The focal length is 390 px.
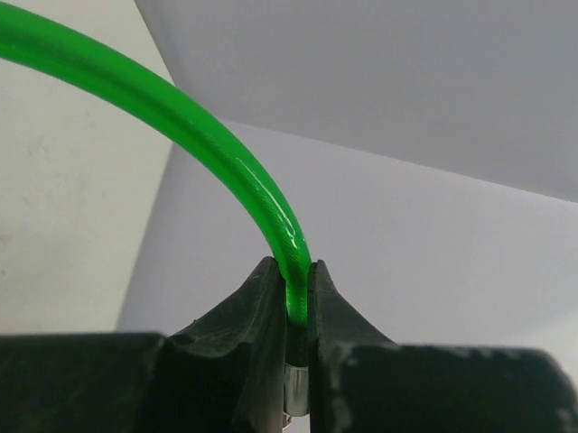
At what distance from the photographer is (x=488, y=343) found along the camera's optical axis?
2.495 ft

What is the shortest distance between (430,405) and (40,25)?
91mm

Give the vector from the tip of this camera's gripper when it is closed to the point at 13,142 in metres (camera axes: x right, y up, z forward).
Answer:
(-0.257, 0.086, 0.222)

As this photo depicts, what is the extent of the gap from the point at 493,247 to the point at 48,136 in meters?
0.803

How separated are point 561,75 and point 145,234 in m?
0.730

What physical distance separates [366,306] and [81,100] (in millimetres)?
586

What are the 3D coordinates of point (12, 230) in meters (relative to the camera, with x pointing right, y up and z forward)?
(-0.270, -0.014, 0.393)

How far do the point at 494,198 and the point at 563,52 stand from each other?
430 millimetres

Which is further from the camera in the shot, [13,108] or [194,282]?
[194,282]

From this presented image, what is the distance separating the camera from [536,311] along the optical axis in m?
0.779

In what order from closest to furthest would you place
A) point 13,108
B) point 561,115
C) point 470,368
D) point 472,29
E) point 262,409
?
point 470,368 < point 262,409 < point 13,108 < point 472,29 < point 561,115

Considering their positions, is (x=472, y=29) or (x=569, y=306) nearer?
(x=472, y=29)

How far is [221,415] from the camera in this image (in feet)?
0.180

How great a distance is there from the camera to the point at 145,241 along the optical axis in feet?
2.536

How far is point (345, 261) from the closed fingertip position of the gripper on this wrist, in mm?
651

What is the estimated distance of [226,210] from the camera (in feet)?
2.621

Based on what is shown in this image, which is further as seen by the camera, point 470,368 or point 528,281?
point 528,281

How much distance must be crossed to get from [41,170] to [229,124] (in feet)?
1.557

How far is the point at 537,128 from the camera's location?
0.601 meters

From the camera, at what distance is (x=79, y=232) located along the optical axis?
50.8cm

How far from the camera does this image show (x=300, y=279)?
12.3 cm

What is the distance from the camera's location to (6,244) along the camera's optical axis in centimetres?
38.9

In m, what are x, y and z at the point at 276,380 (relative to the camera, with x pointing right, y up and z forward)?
(-0.003, -0.040, 0.095)

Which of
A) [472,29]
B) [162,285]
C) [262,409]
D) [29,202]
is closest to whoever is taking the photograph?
[262,409]

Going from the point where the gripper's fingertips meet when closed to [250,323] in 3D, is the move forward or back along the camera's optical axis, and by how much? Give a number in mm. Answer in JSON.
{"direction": "back", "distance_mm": 64}

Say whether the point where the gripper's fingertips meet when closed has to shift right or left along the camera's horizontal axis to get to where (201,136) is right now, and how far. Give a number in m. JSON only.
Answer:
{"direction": "left", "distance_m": 0.024}

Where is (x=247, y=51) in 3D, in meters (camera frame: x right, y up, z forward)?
(-0.064, 0.253, 0.606)
